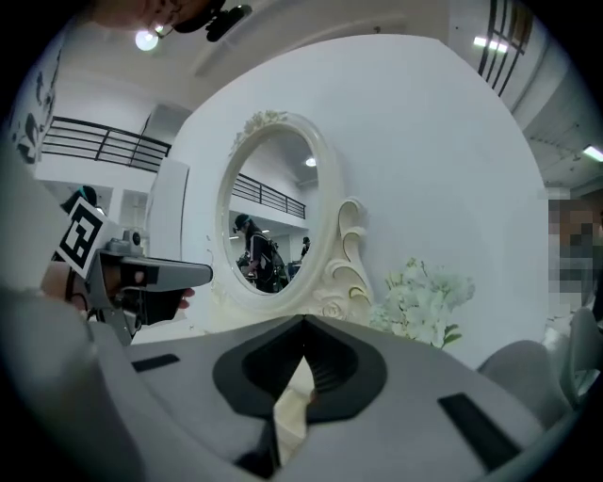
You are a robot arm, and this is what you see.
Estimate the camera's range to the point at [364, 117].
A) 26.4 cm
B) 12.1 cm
A)

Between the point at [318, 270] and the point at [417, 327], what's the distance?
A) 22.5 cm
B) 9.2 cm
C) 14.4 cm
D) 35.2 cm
A)

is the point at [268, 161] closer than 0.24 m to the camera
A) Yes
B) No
B)

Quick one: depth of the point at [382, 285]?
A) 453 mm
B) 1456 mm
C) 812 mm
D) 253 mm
D)

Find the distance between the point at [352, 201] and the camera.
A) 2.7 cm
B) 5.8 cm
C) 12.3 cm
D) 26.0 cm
D)

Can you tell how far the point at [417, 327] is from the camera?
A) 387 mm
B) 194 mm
B)

